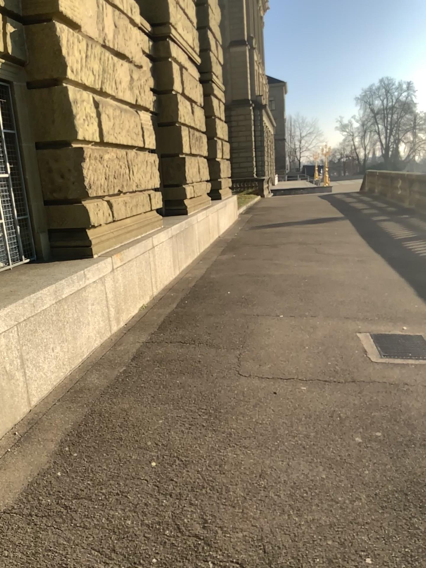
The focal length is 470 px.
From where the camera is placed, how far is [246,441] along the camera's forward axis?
2588 mm

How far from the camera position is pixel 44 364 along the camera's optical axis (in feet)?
10.4

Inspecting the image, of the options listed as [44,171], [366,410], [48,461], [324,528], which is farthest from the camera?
[44,171]

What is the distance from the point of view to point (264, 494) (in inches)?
85.2

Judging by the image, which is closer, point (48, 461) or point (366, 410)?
point (48, 461)

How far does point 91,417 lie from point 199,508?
107 centimetres

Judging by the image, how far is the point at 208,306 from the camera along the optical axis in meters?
4.97

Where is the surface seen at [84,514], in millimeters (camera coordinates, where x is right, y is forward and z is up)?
(-567, 2078, -1052)

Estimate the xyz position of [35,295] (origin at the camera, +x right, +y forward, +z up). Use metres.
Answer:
(-1.19, 3.16, -0.12)

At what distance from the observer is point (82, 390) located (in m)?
3.24

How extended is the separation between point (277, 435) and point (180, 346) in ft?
4.96

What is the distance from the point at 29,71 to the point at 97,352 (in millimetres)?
2471

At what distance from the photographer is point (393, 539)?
1.89 m

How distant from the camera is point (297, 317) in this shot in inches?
180

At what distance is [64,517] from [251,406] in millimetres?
1297

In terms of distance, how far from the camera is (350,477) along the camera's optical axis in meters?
2.29

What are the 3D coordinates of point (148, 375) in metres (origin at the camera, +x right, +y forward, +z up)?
(-0.47, 3.46, -0.72)

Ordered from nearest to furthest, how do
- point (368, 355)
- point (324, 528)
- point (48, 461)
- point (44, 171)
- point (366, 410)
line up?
point (324, 528) < point (48, 461) < point (366, 410) < point (368, 355) < point (44, 171)

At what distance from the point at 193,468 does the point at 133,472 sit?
0.30 m

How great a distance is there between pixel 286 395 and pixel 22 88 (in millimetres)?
3351

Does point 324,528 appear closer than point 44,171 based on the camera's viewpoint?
Yes

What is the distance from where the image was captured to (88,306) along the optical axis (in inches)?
149

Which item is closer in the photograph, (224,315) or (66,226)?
(66,226)
